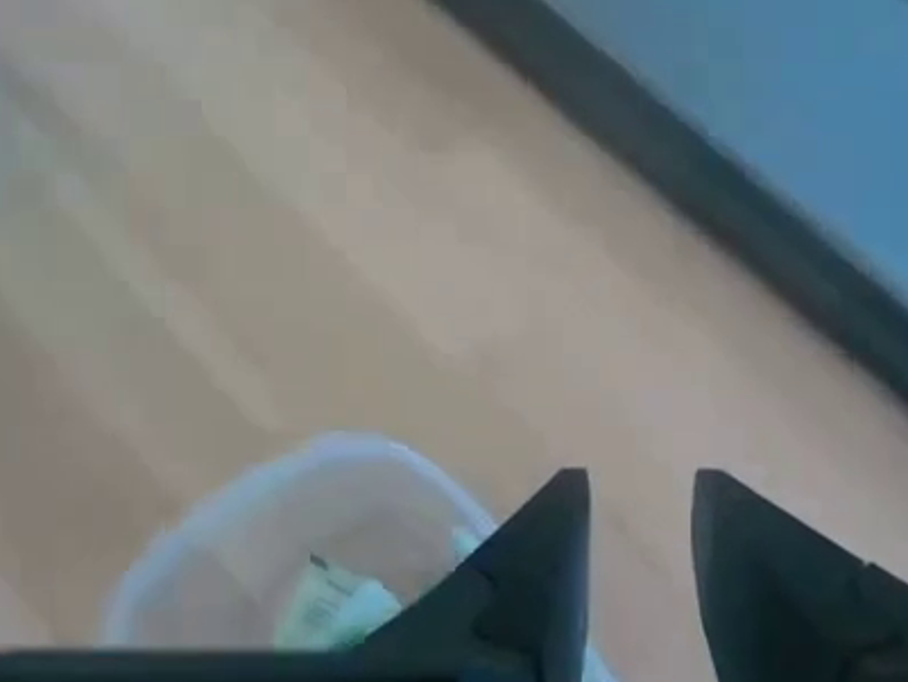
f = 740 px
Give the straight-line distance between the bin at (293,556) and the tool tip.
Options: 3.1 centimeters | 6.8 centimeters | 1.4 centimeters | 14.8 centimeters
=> 14.8 centimeters
